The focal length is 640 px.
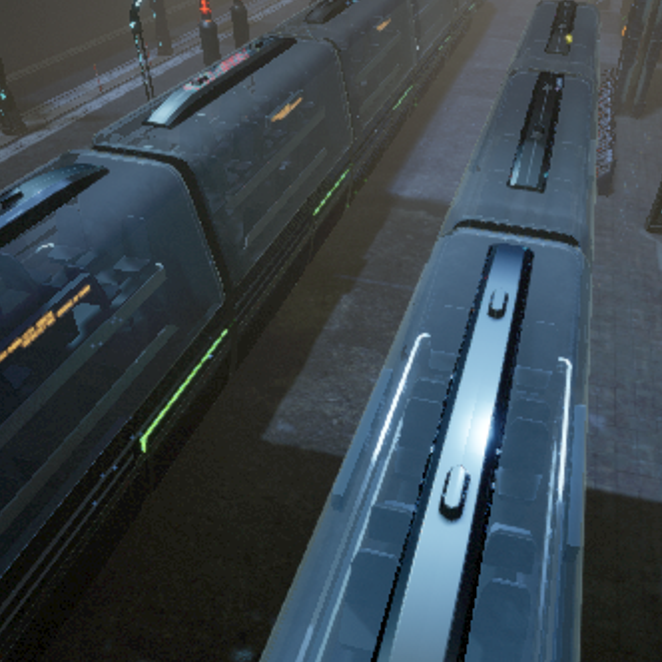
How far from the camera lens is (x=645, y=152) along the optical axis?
24.2m

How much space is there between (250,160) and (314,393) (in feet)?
17.6

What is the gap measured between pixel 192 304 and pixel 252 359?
145 inches

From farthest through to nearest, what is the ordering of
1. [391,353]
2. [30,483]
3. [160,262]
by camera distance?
[391,353] > [160,262] > [30,483]

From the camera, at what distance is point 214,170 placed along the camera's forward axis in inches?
524

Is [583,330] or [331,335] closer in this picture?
[583,330]

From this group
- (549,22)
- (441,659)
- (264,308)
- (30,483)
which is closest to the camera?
(441,659)

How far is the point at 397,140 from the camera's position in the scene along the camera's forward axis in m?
28.1

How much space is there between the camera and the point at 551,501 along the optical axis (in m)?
7.94

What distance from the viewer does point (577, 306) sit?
932 centimetres

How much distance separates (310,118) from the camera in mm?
17555

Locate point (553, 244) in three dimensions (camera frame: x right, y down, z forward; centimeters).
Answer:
(323, -123, 897)

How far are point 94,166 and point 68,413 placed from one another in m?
4.13

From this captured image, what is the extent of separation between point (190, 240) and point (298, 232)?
4434 mm

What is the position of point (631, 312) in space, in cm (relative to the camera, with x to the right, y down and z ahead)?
(782, -49, 1579)

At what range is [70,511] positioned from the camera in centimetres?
936

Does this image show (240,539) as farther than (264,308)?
No

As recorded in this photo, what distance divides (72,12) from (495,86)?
21059mm

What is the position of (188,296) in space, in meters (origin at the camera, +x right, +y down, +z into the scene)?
(-2.66, -0.62, 12.98)

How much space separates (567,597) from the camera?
9557 millimetres

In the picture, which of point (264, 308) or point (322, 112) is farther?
point (322, 112)

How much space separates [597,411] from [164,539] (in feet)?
29.9

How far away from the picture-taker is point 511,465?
7.13 meters
